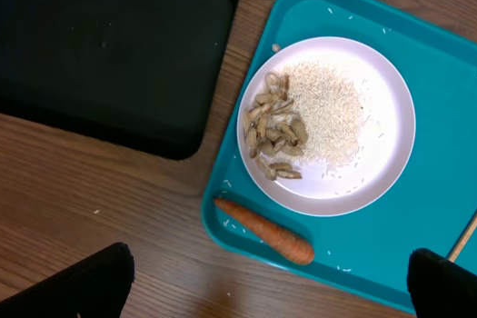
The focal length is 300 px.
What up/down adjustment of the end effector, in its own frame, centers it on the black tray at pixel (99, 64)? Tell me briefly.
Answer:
Approximately 2.2 centimeters up.
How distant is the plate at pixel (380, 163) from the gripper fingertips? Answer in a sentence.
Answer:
The gap is 26.4 centimeters.
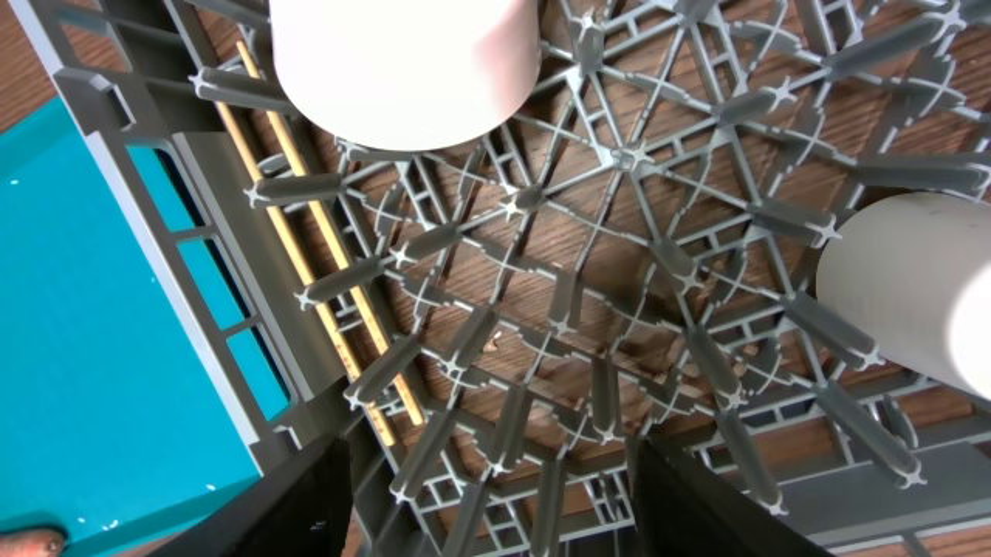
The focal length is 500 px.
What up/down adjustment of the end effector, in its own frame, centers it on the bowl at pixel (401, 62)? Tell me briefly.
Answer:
Approximately 6.7 centimeters up.
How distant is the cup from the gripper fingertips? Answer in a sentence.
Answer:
The gap is 17.9 centimeters.
